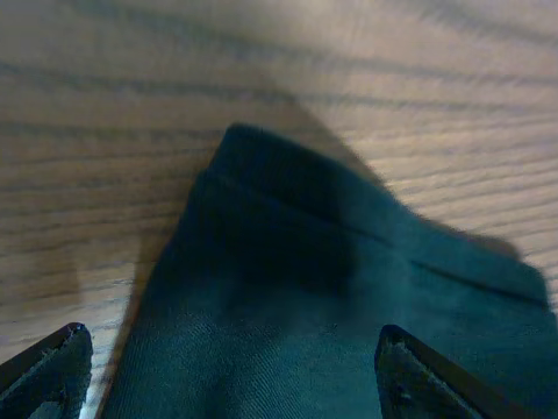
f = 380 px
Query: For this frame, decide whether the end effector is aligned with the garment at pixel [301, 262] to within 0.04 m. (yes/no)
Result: yes
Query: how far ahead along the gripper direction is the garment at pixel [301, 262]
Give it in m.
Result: 0.030
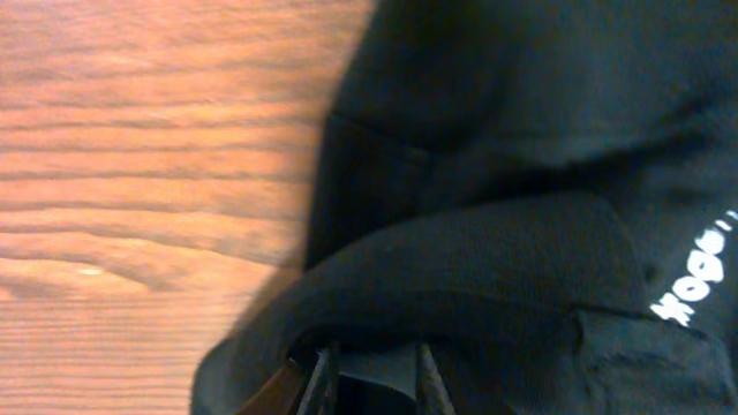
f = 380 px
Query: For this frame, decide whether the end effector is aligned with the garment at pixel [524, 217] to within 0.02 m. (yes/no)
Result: no
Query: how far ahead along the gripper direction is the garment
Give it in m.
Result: 0.041
